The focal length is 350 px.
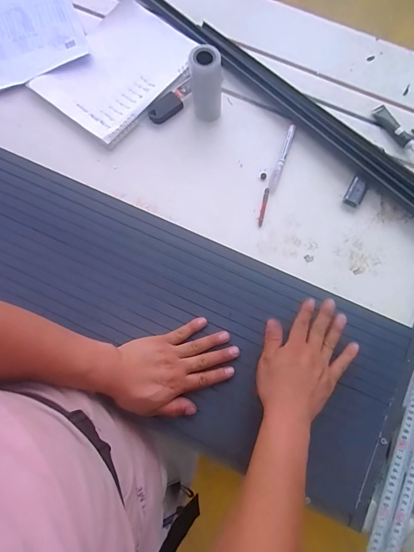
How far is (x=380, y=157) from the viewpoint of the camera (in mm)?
574

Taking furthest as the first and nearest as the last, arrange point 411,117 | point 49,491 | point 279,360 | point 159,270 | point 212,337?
point 411,117 > point 159,270 > point 212,337 > point 279,360 > point 49,491

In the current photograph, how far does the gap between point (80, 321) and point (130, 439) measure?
18.7cm

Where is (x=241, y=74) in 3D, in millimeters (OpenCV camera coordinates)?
(64, -363, 655)

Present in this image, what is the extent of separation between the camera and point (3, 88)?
657 millimetres

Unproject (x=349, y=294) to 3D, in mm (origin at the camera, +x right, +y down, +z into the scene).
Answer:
(222, 30, 524)

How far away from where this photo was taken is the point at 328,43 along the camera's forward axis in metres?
0.662

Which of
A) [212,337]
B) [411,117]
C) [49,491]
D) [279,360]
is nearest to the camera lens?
[49,491]

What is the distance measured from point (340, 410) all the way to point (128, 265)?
38.3cm

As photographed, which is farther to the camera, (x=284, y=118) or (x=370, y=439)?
(x=284, y=118)

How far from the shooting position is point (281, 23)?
68.7 cm

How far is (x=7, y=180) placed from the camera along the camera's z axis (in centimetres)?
59.9

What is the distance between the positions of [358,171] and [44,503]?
60.6 centimetres

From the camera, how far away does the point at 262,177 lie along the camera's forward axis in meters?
0.595

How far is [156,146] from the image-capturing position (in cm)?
62.1

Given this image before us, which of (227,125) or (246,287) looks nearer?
(246,287)

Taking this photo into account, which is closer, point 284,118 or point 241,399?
point 241,399

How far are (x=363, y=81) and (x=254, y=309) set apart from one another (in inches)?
18.68

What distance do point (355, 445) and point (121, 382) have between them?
330 millimetres

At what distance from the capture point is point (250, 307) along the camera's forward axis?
51.9cm

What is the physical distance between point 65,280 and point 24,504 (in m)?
0.351

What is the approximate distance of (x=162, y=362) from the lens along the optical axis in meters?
0.468

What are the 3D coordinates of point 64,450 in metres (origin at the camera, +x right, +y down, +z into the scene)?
(-0.130, 0.161, 0.316)
